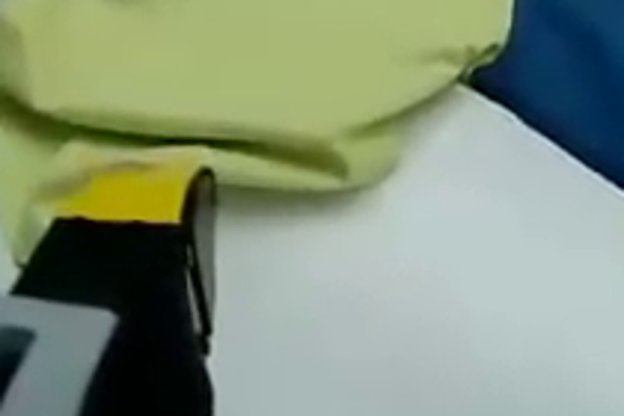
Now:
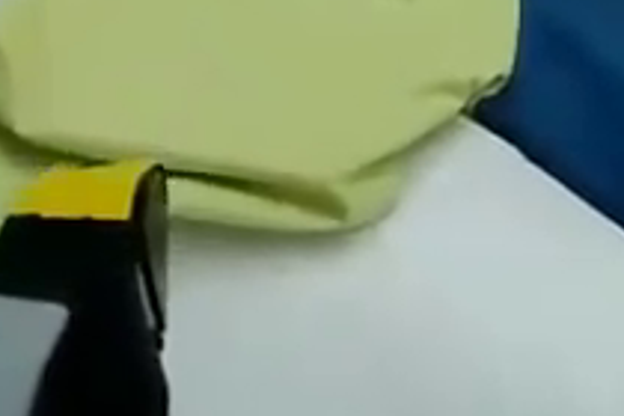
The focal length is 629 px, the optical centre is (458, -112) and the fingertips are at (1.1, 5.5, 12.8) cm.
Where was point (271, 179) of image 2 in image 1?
[274, 140]
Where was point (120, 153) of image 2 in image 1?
[133, 124]
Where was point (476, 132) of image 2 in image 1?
[473, 98]
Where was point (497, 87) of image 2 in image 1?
[493, 56]
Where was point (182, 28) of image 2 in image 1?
[194, 10]
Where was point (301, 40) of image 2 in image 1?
[307, 18]
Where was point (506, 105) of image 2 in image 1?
[501, 73]
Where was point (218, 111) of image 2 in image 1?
[226, 81]
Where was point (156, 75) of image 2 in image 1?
[168, 52]
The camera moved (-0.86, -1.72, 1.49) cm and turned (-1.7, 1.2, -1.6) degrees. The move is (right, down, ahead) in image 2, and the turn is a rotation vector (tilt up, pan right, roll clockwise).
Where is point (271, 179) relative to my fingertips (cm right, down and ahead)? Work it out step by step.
In image 1: (274, 140)
Lens distortion: too large to triangulate
Depth ≈ 19.5 cm
Right of the camera ≈ -6.5 cm
Down from the camera ≈ 10.1 cm
From the fingertips = (right, down, depth) - fingertips = (-6.5, 10.1, 19.5) - (1.1, 5.5, 12.8) = (-7.6, 4.6, 6.7) cm
Between the fingers? no
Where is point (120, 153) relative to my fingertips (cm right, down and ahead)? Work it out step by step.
In image 1: (133, 124)
Lens distortion: too large to triangulate
Depth ≈ 20.2 cm
Right of the camera ≈ -13.1 cm
Down from the camera ≈ 10.2 cm
From the fingertips = (right, down, depth) - fingertips = (-13.1, 10.2, 20.2) - (1.1, 5.5, 12.8) = (-14.2, 4.7, 7.4) cm
Between the fingers? no
